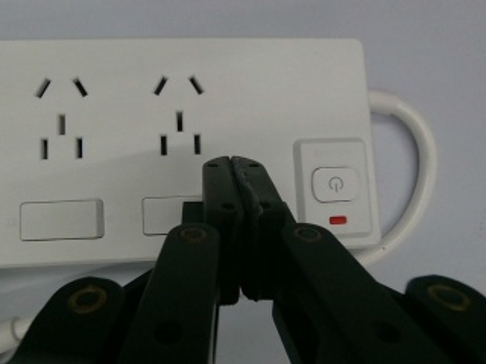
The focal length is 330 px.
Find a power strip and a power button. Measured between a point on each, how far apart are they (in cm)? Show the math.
Power strip: at (55, 135), depth ≈ 12.2 cm
Power button: at (334, 181), depth ≈ 12.6 cm
Difference in the image plane ≈ 10.6 cm
Depth difference = 12.6 - 12.2 = 0.4 cm
Straight-line distance = sqrt(difference in the image plane^2 + depth difference^2) = sqrt(10.6^2 + 0.4^2) = 10.6 cm
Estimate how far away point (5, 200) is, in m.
0.118
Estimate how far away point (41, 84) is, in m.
0.123
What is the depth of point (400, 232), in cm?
14.7
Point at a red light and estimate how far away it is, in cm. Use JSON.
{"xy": [336, 220], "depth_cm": 12.4}
